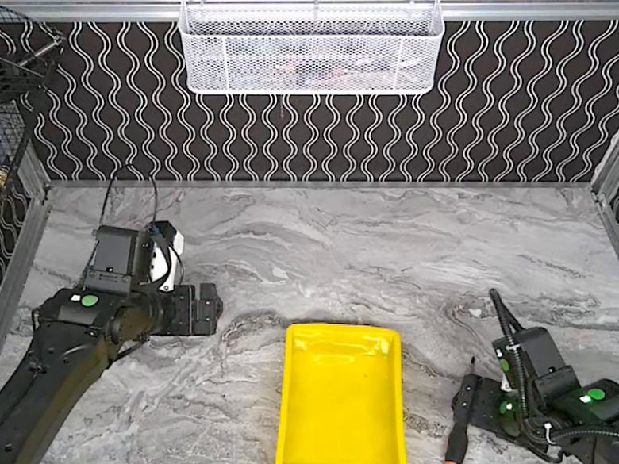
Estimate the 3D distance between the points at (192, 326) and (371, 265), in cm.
45.8
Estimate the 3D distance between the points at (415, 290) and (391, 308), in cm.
6.2
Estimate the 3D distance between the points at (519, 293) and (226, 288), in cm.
52.6
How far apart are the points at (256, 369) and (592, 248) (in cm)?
67.9
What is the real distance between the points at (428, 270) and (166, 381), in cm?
51.0
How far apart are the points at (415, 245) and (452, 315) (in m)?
0.165
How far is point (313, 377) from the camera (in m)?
0.961
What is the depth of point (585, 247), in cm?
113.4
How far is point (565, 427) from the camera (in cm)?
58.9
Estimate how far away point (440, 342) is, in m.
1.008
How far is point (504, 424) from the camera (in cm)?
73.5
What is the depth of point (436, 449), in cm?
88.5
